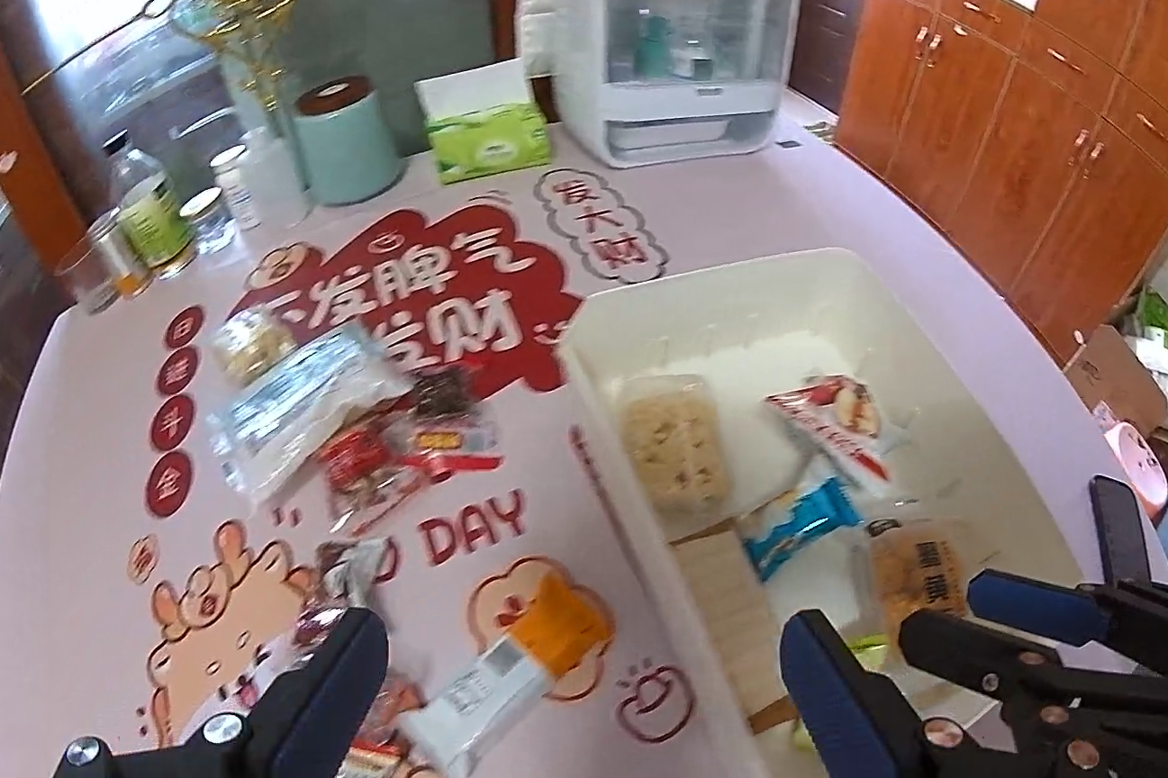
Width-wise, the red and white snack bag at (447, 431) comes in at 2.8 in.
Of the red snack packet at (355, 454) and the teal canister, the teal canister is taller.
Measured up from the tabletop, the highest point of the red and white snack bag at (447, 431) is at 0.9 in.
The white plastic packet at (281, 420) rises 1.7 in from the tabletop.
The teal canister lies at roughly 19.1 in from the camera.
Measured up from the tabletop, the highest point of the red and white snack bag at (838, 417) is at 2.5 in.
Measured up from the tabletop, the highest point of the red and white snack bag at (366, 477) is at 1.2 in.
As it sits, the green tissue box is 2.6 in tall.
